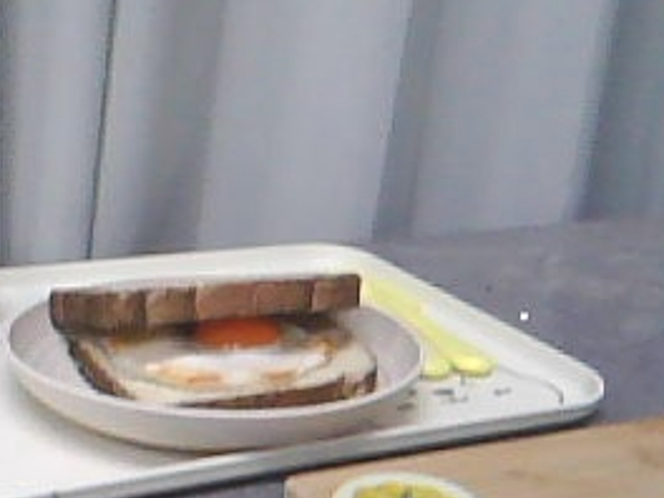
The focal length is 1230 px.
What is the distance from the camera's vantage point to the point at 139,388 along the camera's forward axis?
536 millimetres

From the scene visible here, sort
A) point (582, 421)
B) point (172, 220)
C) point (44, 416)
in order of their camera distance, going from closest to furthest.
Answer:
point (44, 416), point (582, 421), point (172, 220)

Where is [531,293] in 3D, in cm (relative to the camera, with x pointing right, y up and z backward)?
(12.4, -2.8, -78.4)

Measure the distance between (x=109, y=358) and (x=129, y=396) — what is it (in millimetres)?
31

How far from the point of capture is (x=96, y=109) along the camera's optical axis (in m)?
0.765

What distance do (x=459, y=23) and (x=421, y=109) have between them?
6.6cm

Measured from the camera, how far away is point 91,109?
29.96 inches

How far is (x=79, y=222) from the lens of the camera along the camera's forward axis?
78.2cm

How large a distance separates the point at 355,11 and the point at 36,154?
0.246 meters

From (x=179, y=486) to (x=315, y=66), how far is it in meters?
0.436

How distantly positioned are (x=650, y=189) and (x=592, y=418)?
47.1 centimetres

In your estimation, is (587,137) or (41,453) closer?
(41,453)

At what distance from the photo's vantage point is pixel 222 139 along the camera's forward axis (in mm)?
869

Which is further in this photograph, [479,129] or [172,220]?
[479,129]

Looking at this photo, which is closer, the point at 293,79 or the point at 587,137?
the point at 293,79

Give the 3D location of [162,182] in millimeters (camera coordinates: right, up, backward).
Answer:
(-115, 45, -830)

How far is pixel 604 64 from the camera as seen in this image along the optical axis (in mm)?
967

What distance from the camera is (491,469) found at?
0.512 m

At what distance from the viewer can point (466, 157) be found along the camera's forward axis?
0.953 meters

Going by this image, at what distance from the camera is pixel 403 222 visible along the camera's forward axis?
94.3cm

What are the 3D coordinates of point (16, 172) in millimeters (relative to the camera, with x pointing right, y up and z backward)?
(-197, 48, -758)

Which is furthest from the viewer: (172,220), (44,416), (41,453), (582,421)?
(172,220)

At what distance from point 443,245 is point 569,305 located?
0.425 ft
